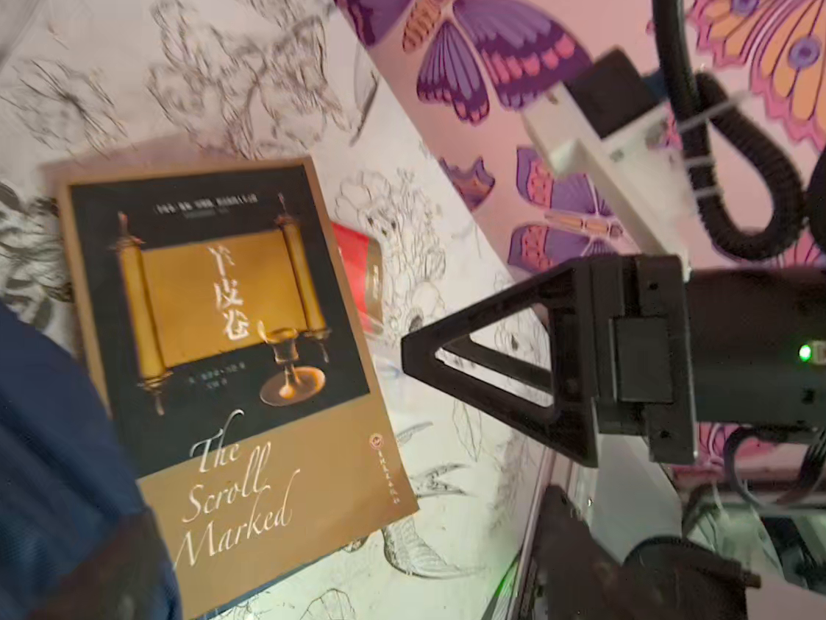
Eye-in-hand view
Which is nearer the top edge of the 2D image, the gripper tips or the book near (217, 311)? The book near (217, 311) is closer to the top edge than the gripper tips.
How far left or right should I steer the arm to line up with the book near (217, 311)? For the book: 6.8 cm to the left.
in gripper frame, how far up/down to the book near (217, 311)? Go 5.5 cm down.
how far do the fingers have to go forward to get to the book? About 16.9 cm, forward only.
